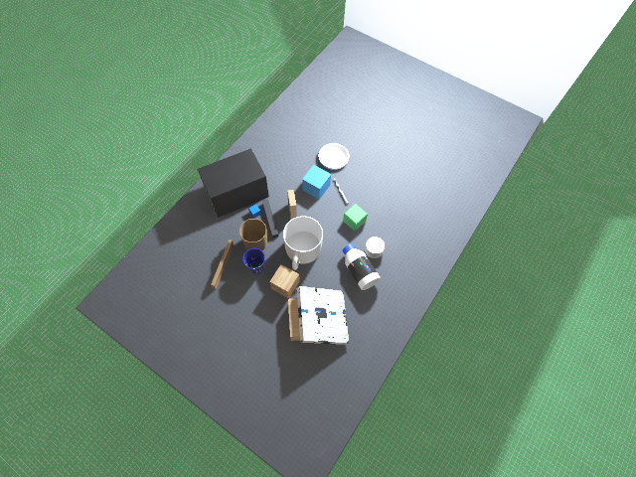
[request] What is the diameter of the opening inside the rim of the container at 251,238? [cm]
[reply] 5.8 cm
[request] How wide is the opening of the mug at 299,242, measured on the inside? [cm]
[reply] 8.4 cm
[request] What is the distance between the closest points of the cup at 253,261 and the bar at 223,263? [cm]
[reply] 5.0 cm
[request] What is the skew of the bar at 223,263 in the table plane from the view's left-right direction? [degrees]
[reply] 74°
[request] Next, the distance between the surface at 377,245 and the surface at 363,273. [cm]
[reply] 8.6 cm
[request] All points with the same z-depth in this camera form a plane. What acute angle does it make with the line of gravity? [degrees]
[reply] 64°
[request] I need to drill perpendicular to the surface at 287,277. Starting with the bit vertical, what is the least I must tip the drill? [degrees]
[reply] 0°
